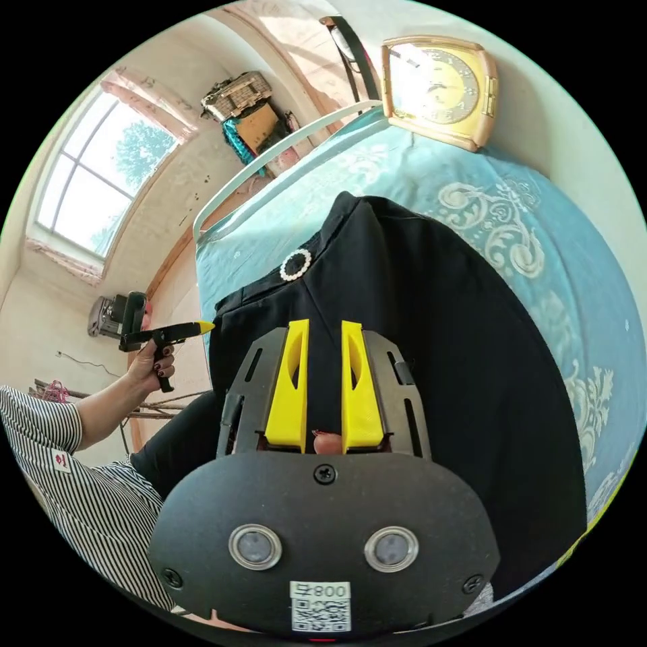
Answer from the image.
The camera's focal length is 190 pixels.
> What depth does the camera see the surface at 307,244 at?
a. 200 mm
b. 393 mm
b
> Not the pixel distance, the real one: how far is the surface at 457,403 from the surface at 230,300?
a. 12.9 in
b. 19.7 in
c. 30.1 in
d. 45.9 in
b
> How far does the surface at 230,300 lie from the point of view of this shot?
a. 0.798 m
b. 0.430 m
b
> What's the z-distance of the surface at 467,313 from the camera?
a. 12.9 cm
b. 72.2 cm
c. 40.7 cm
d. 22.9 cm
d
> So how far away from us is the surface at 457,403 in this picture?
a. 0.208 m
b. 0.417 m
a
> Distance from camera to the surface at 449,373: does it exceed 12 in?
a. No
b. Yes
a
